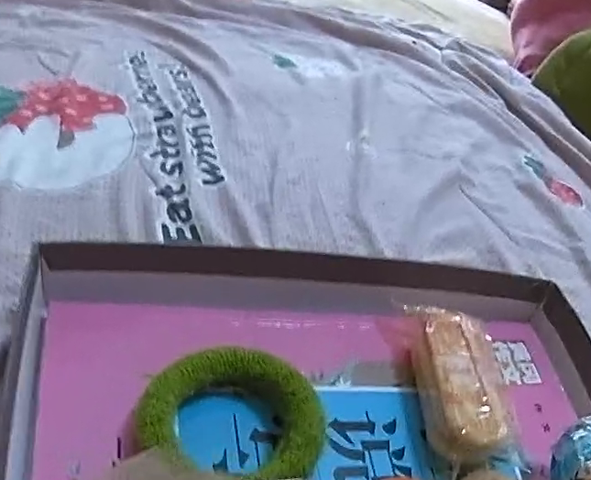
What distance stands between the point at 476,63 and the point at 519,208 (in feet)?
1.035

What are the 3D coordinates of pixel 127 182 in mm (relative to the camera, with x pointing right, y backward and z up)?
(-100, -333, 36)

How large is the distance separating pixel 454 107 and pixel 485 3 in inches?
47.13

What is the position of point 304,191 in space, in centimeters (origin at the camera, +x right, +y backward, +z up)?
(0.7, -37.7, 3.2)

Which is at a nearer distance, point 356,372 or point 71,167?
point 356,372

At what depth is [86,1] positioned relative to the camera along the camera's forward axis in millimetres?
593

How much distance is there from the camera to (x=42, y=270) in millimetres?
239

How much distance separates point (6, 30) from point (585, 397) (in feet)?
1.868

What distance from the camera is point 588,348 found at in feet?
0.978

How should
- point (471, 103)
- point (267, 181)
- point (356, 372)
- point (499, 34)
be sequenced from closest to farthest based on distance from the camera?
point (356, 372), point (267, 181), point (471, 103), point (499, 34)

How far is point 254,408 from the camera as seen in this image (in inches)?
9.19

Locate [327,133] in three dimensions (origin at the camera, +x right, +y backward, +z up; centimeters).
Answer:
(2.8, -44.7, 8.5)

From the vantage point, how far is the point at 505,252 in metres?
0.393

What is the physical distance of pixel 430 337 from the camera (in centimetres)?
26.6

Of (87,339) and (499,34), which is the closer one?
(87,339)

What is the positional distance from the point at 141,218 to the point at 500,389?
210mm

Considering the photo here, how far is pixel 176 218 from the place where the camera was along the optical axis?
0.319 metres

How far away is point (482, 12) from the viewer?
125.9 centimetres

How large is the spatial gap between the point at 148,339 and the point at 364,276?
11.6 cm

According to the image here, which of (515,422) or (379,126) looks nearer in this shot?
(515,422)

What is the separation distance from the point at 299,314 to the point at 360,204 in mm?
125

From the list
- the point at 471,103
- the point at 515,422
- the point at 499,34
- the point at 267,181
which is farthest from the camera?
the point at 499,34

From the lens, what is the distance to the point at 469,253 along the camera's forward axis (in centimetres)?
37.9
